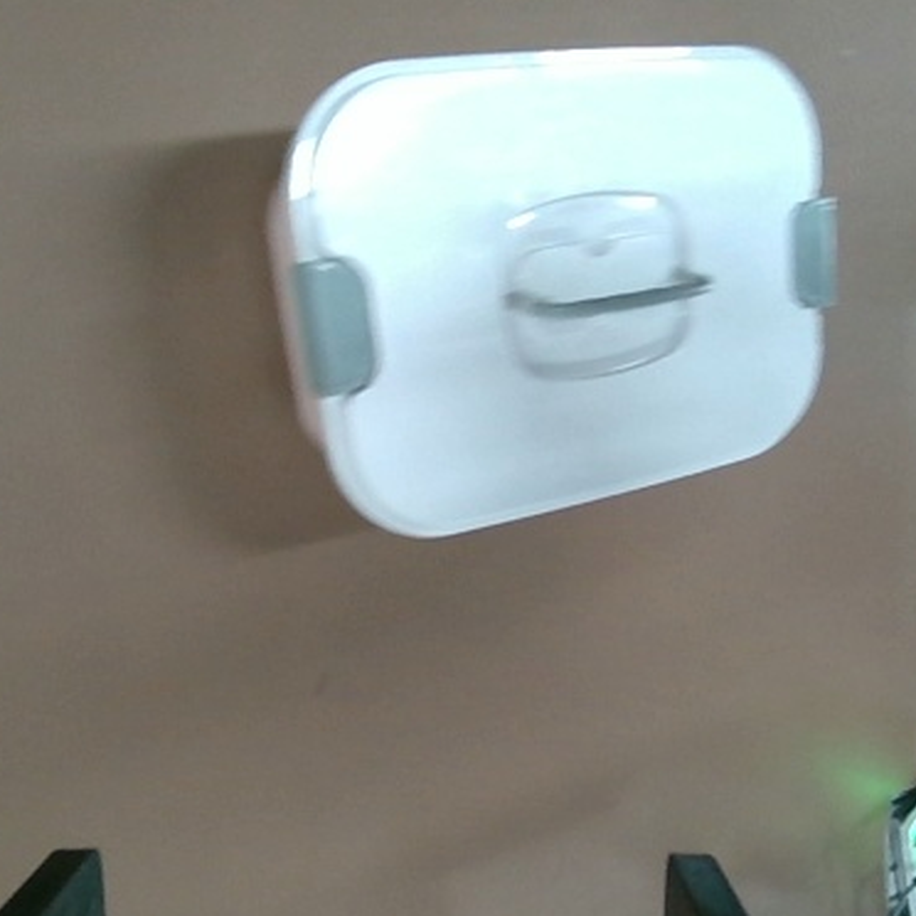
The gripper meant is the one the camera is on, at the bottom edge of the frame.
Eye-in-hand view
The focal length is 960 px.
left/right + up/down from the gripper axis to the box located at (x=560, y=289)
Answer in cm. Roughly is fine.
Right 7 cm; up 17 cm.
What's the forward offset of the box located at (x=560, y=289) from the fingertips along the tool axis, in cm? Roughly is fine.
37 cm.
